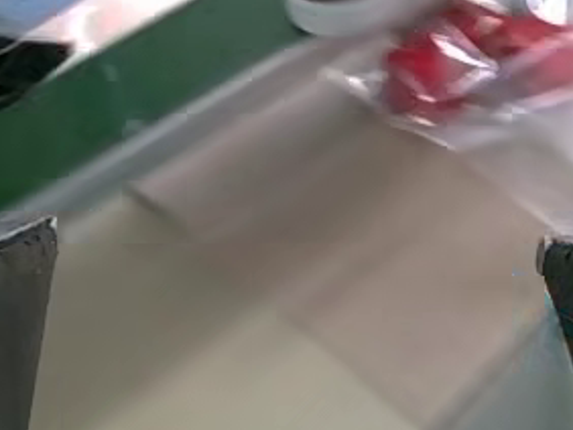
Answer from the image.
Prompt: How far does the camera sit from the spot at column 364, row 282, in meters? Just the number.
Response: 0.357

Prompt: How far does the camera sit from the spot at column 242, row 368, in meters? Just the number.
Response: 0.338

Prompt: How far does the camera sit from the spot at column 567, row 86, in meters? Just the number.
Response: 0.394

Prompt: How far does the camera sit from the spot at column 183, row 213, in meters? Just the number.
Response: 0.408

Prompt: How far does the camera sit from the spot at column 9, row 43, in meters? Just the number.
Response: 0.305

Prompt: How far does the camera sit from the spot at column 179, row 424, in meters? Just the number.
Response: 0.324

